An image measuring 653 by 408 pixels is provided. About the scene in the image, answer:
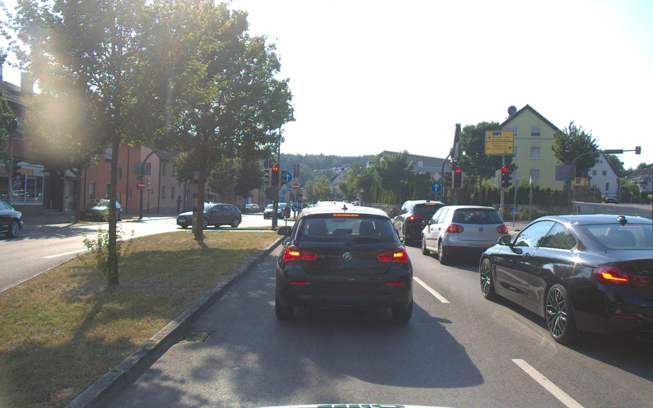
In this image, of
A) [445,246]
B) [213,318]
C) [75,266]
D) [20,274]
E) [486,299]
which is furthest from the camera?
[445,246]

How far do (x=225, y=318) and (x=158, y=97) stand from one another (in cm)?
320

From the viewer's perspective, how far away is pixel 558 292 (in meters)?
6.39

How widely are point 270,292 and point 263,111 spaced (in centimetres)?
969

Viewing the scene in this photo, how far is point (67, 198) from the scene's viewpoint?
140 ft

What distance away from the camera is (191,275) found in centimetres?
1007

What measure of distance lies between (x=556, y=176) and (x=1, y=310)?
186 ft

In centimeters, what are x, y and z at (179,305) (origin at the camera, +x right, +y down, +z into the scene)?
(-207, 135, 745)

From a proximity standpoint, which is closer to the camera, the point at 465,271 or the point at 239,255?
the point at 465,271

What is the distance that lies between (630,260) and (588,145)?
2322 inches

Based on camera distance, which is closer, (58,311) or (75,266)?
(58,311)

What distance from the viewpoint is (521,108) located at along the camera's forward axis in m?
71.1

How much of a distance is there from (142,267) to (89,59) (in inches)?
200

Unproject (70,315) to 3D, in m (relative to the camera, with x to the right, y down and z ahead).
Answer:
(-3.10, 1.29, 6.51)

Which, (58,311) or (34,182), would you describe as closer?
(58,311)

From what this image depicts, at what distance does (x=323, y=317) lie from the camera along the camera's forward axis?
6.43m

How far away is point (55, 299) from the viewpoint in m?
7.60

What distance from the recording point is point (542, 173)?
231ft

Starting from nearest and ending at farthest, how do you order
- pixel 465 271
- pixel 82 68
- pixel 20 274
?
pixel 82 68
pixel 20 274
pixel 465 271

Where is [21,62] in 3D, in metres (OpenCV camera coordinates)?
(-4.22, -1.79, 7.47)

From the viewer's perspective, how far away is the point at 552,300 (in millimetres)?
6545

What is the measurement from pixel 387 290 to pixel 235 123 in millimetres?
11559

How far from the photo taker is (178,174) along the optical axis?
62834mm
